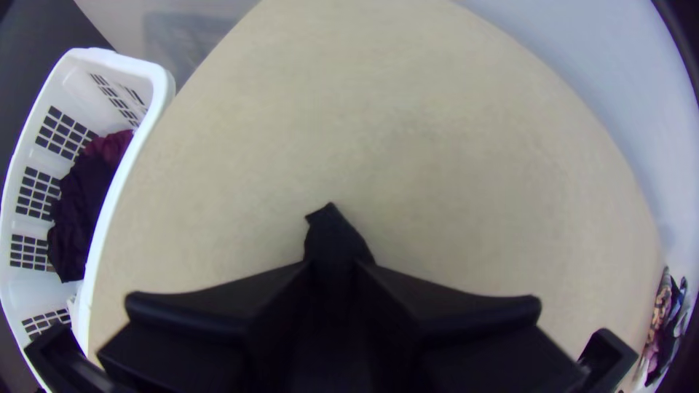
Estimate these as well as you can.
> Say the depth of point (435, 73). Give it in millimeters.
166 mm or so.
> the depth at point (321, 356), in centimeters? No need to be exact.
It's about 12 cm away.
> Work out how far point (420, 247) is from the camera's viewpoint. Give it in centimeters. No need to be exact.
The camera is 14 cm from point (420, 247).
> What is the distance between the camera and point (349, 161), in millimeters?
Somewhere near 151 mm.
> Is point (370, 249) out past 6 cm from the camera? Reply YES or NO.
YES
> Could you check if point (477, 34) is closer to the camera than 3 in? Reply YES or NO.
NO
